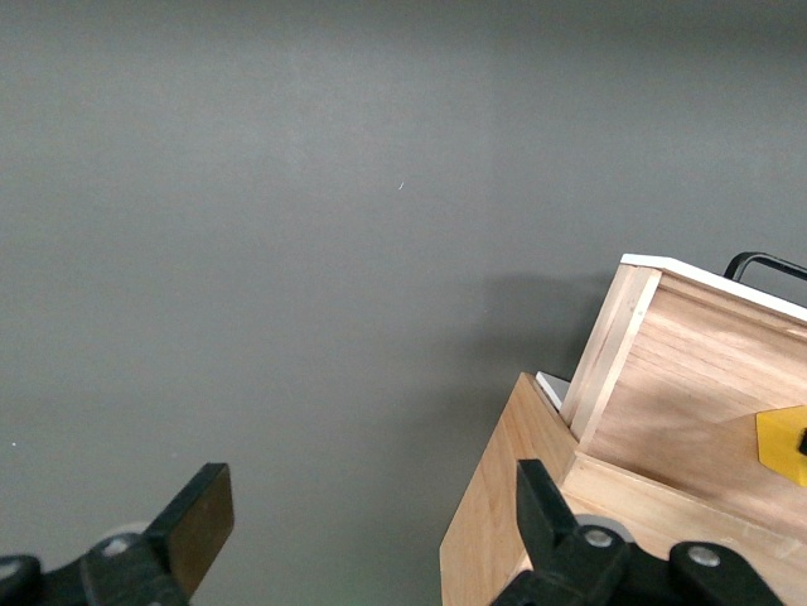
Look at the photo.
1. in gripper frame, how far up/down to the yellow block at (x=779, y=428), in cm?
down: 6.3 cm
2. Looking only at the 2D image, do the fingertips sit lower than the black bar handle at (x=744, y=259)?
yes
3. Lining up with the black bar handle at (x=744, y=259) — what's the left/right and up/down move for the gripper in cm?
right: 28.5 cm, up: 8.2 cm
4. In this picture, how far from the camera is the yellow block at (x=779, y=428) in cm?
approximately 41.6 cm
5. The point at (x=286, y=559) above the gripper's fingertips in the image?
no
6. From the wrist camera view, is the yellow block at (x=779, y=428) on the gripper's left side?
no
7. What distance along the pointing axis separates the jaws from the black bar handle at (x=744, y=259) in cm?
approximately 23.9 cm
